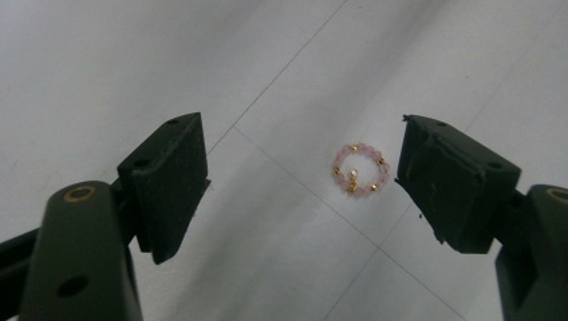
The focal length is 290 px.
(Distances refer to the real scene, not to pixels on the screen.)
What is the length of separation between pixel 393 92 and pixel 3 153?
19.7 cm

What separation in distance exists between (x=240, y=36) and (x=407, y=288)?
0.490 feet

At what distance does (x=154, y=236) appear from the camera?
0.080m

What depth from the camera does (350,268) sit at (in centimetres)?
13.5

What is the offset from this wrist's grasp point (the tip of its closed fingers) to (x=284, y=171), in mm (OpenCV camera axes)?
(-4, 10, 33)

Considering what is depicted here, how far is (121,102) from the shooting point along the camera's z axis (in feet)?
0.486

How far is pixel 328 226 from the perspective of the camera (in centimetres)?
13.7

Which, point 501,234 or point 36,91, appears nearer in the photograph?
point 501,234

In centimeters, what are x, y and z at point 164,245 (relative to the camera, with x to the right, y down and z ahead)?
(-3.4, 2.4, 8.2)

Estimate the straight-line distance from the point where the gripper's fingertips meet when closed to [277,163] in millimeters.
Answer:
35

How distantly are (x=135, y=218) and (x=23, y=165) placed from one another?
0.111 m

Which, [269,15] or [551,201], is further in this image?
[269,15]

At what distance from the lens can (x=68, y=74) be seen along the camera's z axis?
150mm

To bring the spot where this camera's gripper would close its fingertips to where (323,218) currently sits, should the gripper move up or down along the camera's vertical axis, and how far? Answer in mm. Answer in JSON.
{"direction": "down", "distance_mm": 32}

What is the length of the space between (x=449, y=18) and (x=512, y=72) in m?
0.044

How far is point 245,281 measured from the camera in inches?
5.25

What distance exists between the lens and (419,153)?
0.097m

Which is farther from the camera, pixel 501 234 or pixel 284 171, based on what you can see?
pixel 284 171

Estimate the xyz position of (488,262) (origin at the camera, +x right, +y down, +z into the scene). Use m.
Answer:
(0.097, 0.048, 0.137)

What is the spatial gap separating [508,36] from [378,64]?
0.073 metres

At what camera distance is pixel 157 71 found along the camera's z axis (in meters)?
0.151

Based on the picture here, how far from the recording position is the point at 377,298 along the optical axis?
0.438 ft

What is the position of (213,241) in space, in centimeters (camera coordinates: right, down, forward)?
(-3.3, 3.8, 13.6)

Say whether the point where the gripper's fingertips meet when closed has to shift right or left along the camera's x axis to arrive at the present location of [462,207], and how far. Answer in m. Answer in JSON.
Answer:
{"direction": "right", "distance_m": 0.045}

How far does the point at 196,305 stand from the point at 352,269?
0.074m
